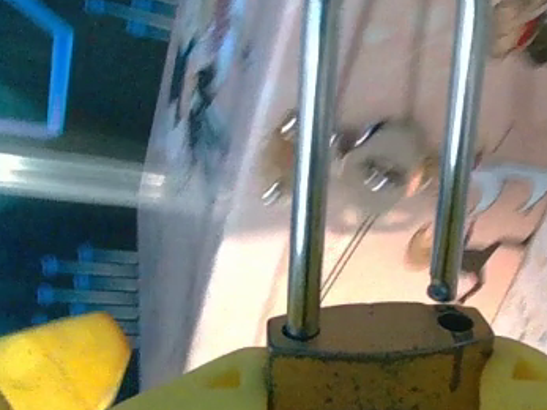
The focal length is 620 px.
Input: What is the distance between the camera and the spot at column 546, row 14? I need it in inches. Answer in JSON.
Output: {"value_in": 5.0}
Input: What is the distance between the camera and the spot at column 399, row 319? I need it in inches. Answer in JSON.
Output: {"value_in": 3.4}
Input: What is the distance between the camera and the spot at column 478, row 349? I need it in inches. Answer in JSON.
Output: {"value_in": 3.1}
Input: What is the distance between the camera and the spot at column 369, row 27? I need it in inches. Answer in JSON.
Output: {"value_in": 4.7}
